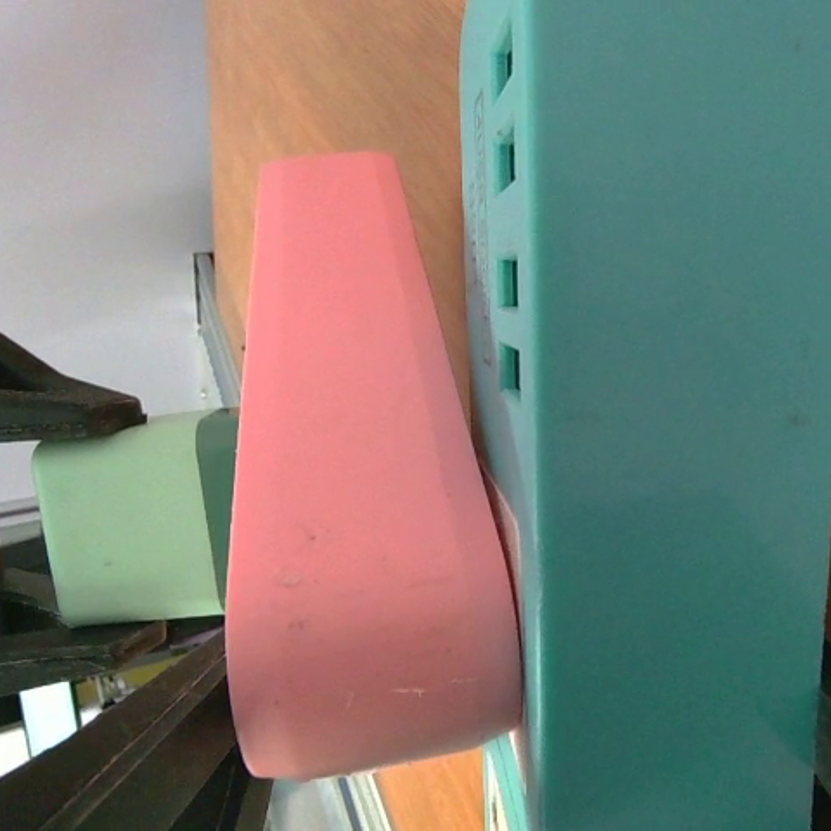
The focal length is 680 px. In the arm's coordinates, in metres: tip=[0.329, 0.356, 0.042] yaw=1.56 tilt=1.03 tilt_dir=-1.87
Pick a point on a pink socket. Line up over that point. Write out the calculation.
Pink socket: at (362, 502)
Where the gripper would land: (695, 591)
Error right in the picture ≈ 0.000 m
Error up in the picture ≈ 0.026 m
Picture right, in the arm's axes = (cos(yaw), sin(yaw)) = (cos(1.56), sin(1.56)) = (0.011, 1.000)
Picture up, in the arm's axes = (-sin(yaw), cos(yaw)) = (-1.000, 0.011)
Move = error right × picture right + error up × picture up = 0.000 × (0.011, 1.000) + 0.026 × (-1.000, 0.011) = (-0.026, 0.000) m
New position = tip + move = (0.329, 0.356) + (-0.026, 0.000) = (0.303, 0.356) m
Distance to move = √((-0.026)² + 0.000²) = 0.026 m
Lined up before moving (within 0.02 m)? 0.026 ≥ 0.02, so no
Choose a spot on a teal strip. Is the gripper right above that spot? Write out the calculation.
Teal strip: at (674, 433)
Where the gripper would land: (695, 591)
Error right in the picture ≈ 0.031 m (measured parallel to the ground, though from here the point appears left of the landing spot)
Error up in the picture ≈ 0.038 m
Picture right, in the arm's axes = (cos(yaw), sin(yaw)) = (cos(1.56), sin(1.56)) = (0.011, 1.000)
Picture up, in the arm's axes = (-sin(yaw), cos(yaw)) = (-1.000, 0.011)
Move = error right × picture right + error up × picture up = 0.031 × (0.011, 1.000) + 0.038 × (-1.000, 0.011) = (-0.038, 0.031) m
New position = tip + move = (0.329, 0.356) + (-0.038, 0.031) = (0.291, 0.387) m
Distance to move = √((-0.038)² + 0.031²) = 0.049 m
Lined up (within 0.02 m)? 0.049 ≥ 0.02, so no
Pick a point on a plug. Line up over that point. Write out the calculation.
Plug: at (128, 520)
Where the gripper would land: (695, 591)
Error right in the picture ≈ -0.072 m
Error up in the picture ≈ 0.005 m
Picture right, in the arm's axes = (cos(yaw), sin(yaw)) = (cos(1.56), sin(1.56)) = (0.011, 1.000)
Picture up, in the arm's axes = (-sin(yaw), cos(yaw)) = (-1.000, 0.011)
Move = error right × picture right + error up × picture up = -0.072 × (0.011, 1.000) + 0.005 × (-1.000, 0.011) = (-0.006, -0.072) m
New position = tip + move = (0.329, 0.356) + (-0.006, -0.072) = (0.323, 0.284) m
Distance to move = √((-0.006)² + (-0.072)²) = 0.072 m
Lined up before moving (within 0.02 m)? 0.072 ≥ 0.02, so no
